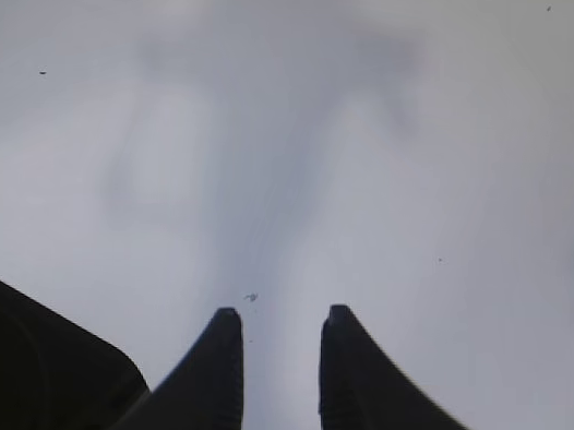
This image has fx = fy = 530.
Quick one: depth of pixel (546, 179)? around 34.3 cm
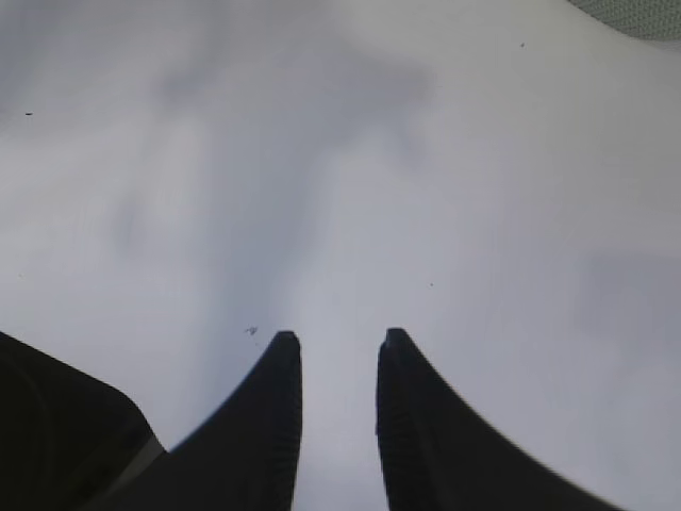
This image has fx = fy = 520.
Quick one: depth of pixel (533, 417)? around 36.2 cm
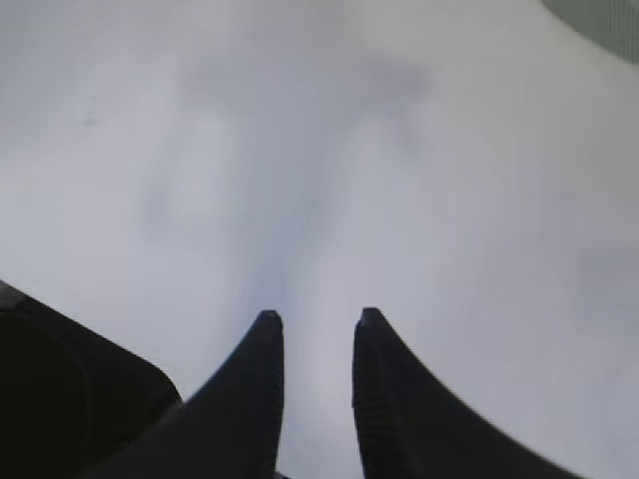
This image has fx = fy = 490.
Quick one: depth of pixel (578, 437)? around 36.2 cm
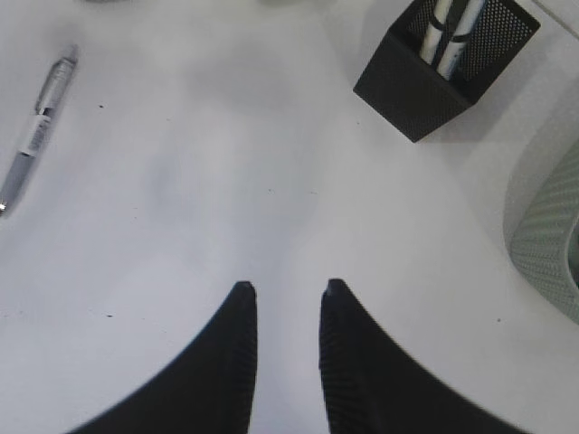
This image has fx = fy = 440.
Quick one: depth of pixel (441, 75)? around 30.5 cm
